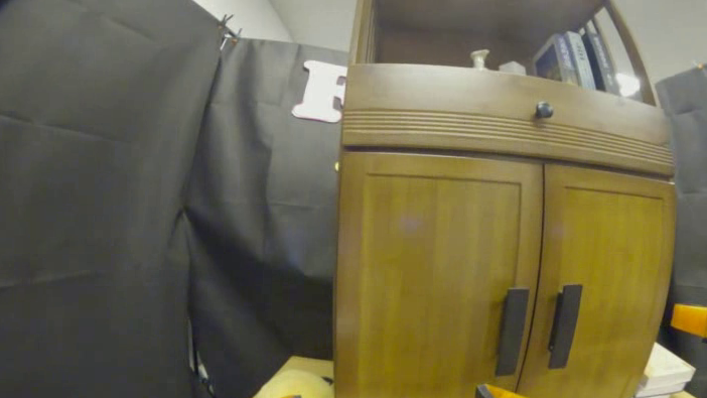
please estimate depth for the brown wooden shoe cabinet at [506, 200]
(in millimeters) It's roughly 427 mm from the lens.
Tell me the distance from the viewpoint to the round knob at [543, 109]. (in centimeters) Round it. Its depth is about 42 cm.
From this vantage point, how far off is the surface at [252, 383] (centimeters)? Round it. I'd estimate 87 cm.
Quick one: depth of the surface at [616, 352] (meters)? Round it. Somewhere near 0.37 m.
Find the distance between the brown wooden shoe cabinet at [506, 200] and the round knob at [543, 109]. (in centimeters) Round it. I'd say 18 cm.
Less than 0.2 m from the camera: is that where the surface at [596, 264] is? no
